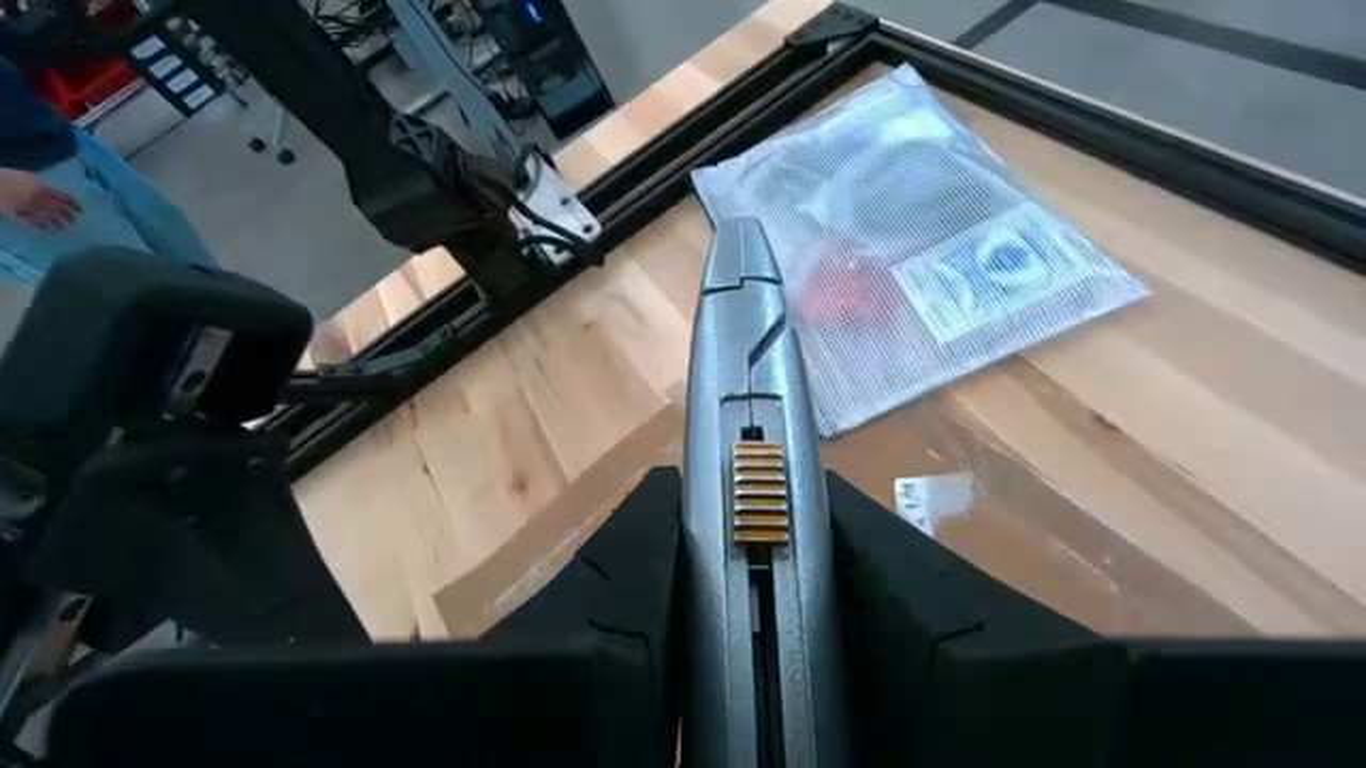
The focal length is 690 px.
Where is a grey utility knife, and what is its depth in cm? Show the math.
Pixel: (745, 461)
Edge pixels: (686, 491), (824, 491)
Size in the image = 824 − 686 = 138 px
Actual size ≈ 1.7 cm
Depth = focal length × actual size / size in the image = 690 × 1.7 / 138 = 8.5 cm
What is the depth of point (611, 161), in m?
0.67
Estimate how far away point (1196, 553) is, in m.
0.30
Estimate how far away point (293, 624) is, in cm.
15.3
